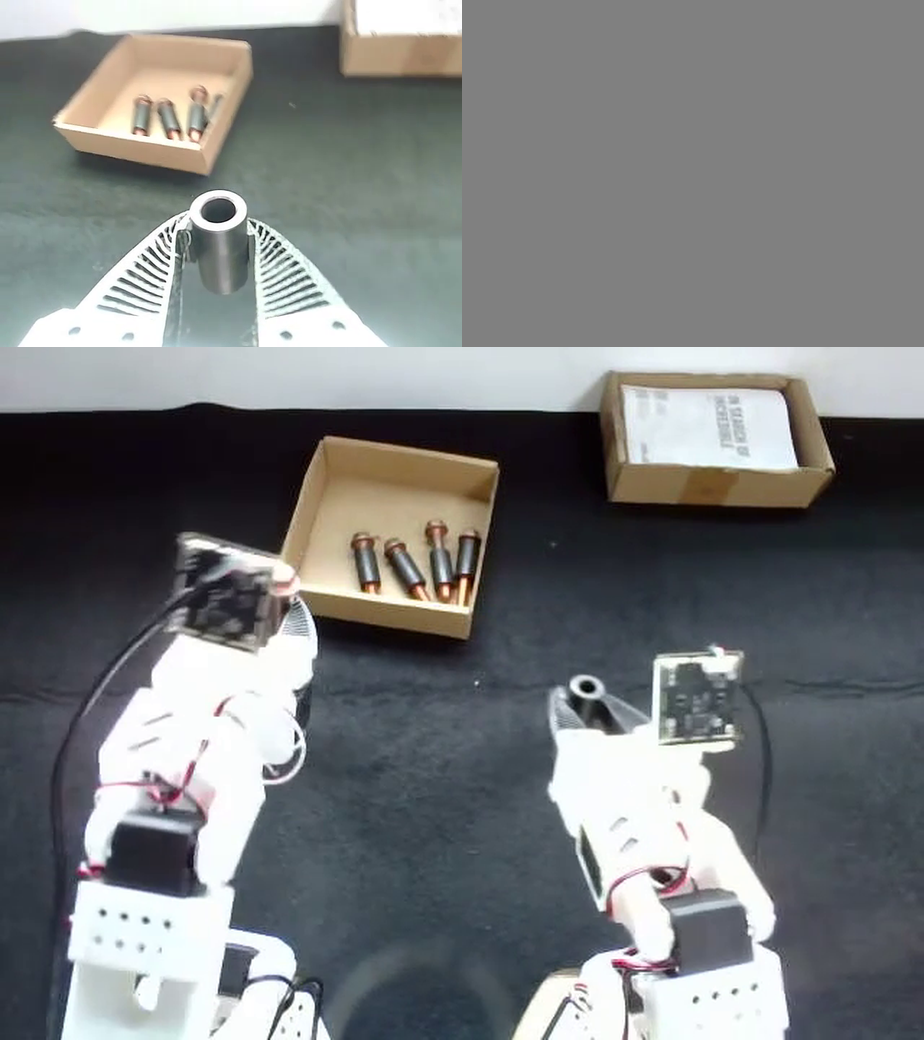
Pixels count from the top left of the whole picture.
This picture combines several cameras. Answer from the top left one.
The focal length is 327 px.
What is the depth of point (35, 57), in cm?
47.8
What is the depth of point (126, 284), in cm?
9.1
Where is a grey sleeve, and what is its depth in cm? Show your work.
Pixel: (218, 260)
Opposite edges: (190, 242), (248, 242)
Apparent size = 248 − 190 = 58 px
Actual size ≈ 2.1 cm
Distance = focal length × actual size ÷ apparent size = 327 × 2.1 ÷ 58 = 11.8 cm
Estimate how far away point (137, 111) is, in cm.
35.2
